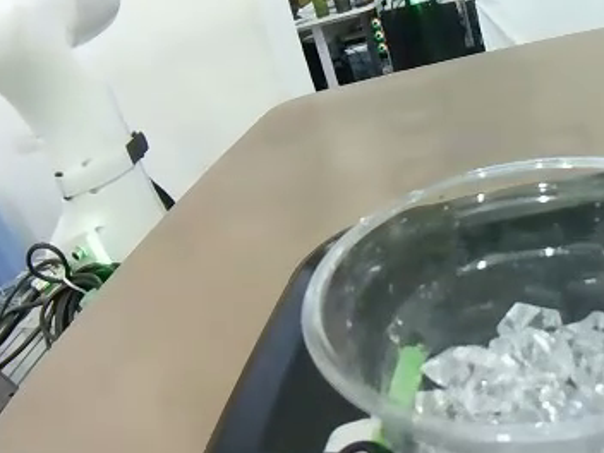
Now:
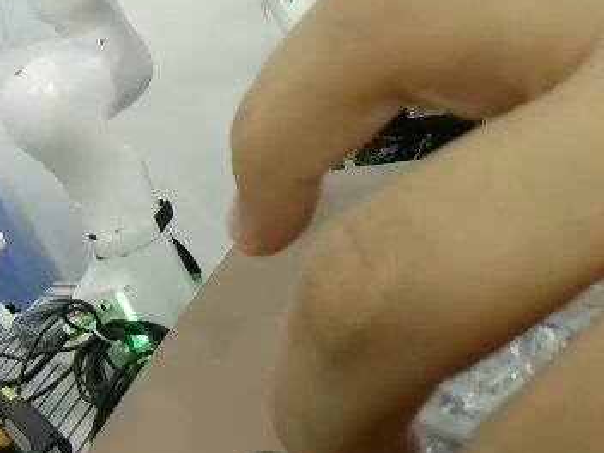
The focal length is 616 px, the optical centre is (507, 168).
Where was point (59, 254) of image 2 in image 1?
hidden
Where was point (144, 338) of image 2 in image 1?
hidden
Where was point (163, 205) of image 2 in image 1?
[136, 136]
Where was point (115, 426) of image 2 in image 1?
[57, 349]
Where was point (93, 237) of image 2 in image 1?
[59, 174]
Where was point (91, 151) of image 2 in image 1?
[51, 72]
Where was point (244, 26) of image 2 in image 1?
out of view
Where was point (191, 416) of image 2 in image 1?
[143, 323]
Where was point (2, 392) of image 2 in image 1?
out of view
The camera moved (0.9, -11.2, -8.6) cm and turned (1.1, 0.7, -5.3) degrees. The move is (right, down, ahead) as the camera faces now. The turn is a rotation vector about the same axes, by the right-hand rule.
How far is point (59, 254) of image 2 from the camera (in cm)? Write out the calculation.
In image 1: hidden, so can't triangulate
Estimated depth ~ 181.0 cm
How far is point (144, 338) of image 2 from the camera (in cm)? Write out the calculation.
In image 1: hidden, so can't triangulate
Estimated depth ~ 63.3 cm
